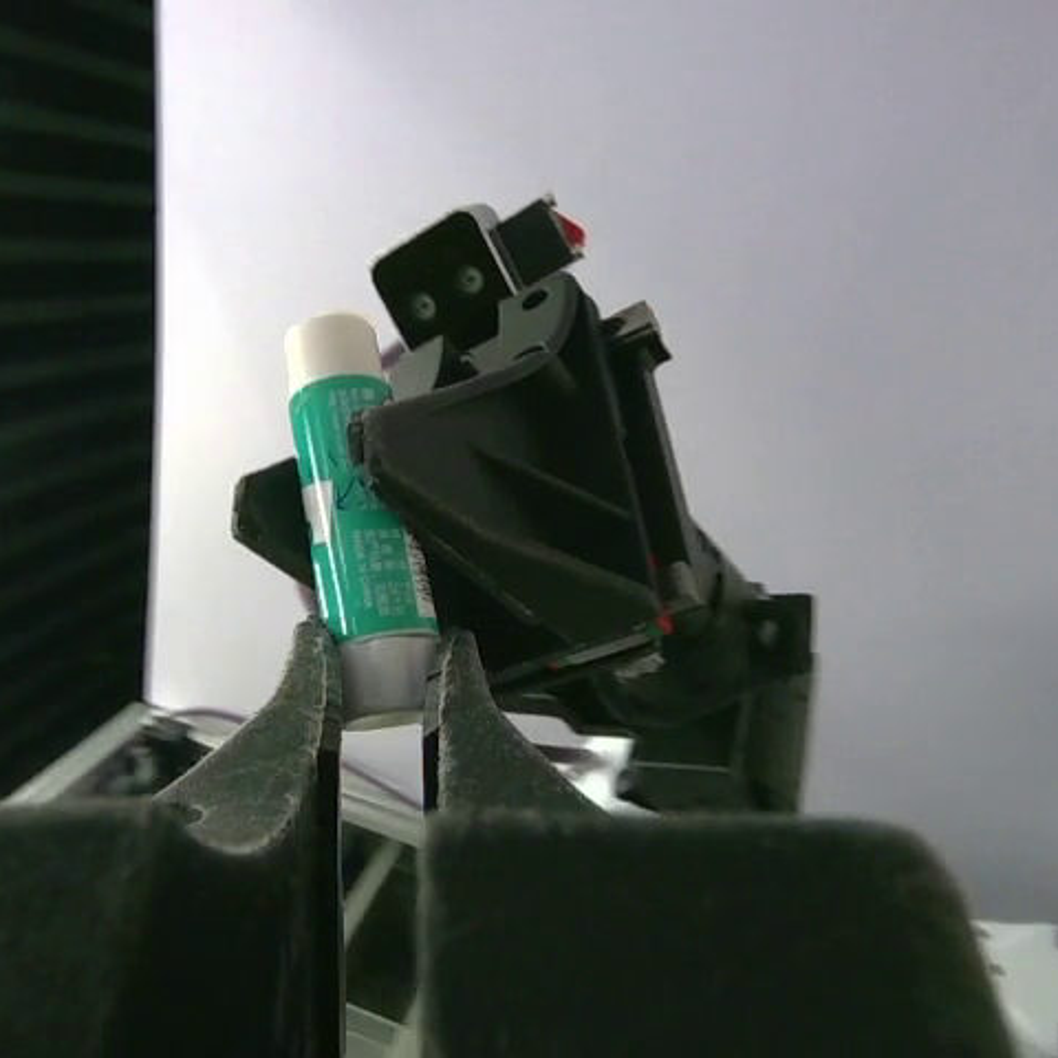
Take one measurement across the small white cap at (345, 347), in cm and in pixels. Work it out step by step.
Real size ≈ 1.7 cm
Opposite edges: (288, 357), (377, 342)
Size in the image = √((377 − 288)² + (357 − 342)²) = 90 px
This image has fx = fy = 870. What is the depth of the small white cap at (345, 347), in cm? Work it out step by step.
Depth = focal length × real size ÷ size in the image = 870 × 1.7 ÷ 90 = 16.4 cm
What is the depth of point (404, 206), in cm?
72.5
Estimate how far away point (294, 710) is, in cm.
10.4
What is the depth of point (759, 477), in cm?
69.9
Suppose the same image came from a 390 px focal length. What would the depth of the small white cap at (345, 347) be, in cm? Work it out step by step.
Depth = focal length × real size ÷ size in the image = 390 × 1.7 ÷ 90 = 7.4 cm
